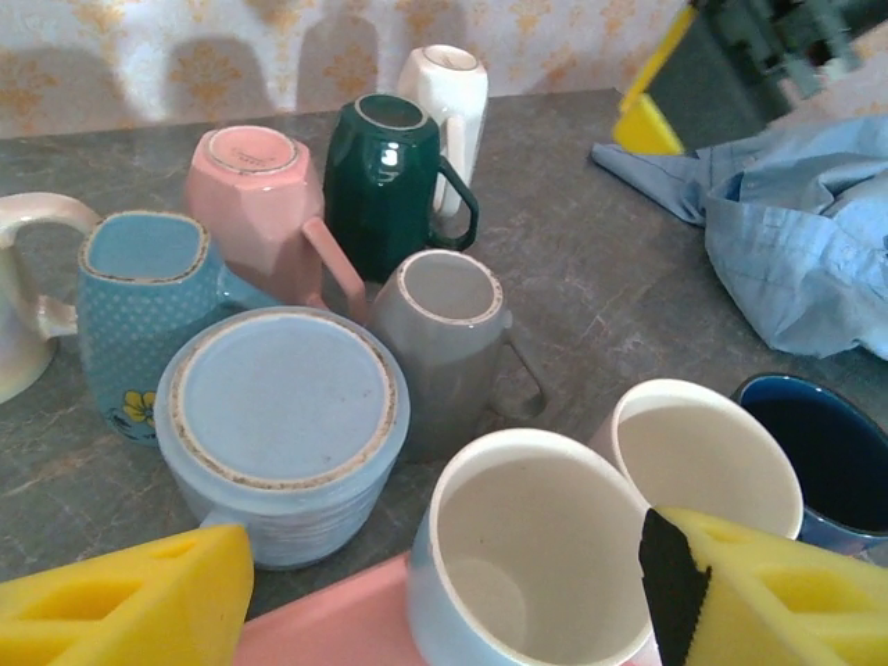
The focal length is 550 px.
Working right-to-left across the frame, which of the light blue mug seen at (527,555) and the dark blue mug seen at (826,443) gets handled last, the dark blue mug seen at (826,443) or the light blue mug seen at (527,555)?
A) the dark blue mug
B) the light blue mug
B)

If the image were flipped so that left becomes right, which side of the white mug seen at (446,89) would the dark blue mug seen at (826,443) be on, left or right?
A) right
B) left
B)

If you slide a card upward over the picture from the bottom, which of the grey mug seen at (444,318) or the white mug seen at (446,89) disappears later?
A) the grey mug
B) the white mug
B)

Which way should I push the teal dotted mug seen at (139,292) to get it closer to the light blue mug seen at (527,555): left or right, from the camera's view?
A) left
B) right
B)

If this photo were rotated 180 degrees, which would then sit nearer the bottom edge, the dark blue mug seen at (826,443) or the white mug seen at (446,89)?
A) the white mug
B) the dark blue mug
A)

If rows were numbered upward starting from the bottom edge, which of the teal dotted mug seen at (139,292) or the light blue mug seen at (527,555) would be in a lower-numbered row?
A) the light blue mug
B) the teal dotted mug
A)

